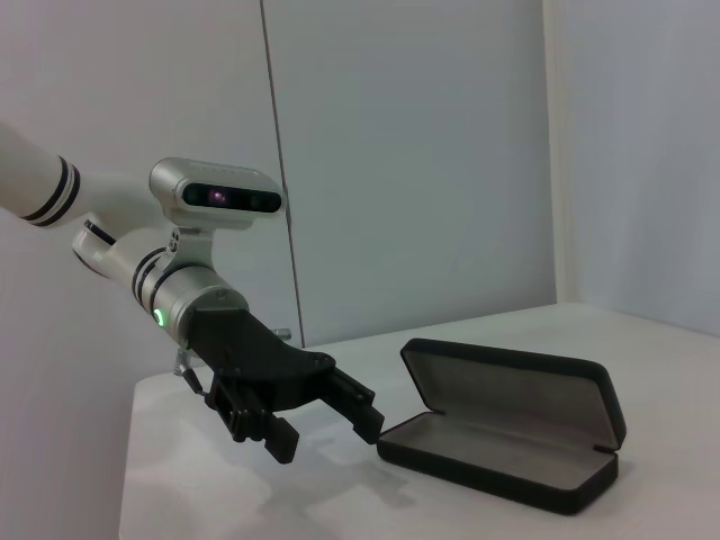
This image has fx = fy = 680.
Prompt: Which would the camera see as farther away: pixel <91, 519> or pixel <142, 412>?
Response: pixel <91, 519>

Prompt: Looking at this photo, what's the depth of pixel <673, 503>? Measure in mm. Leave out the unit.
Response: 449

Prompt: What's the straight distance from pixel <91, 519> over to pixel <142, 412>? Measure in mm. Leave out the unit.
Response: 229

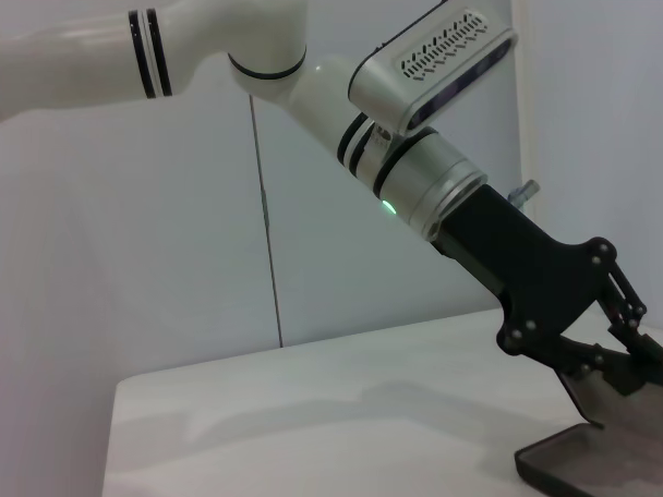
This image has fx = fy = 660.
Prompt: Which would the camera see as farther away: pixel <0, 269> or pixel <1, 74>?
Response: pixel <0, 269>

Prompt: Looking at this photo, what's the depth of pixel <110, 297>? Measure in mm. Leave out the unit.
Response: 797

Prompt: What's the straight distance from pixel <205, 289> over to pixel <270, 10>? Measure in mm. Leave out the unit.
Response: 459

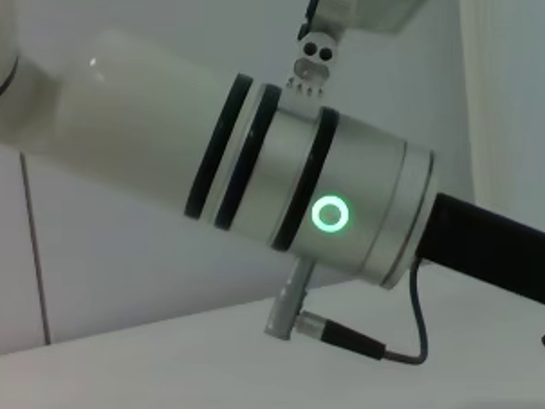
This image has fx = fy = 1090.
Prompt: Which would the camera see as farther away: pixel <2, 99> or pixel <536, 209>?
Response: pixel <536, 209>

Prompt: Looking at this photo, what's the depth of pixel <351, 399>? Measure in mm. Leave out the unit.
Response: 663

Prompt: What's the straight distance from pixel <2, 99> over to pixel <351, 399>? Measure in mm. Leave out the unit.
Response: 352

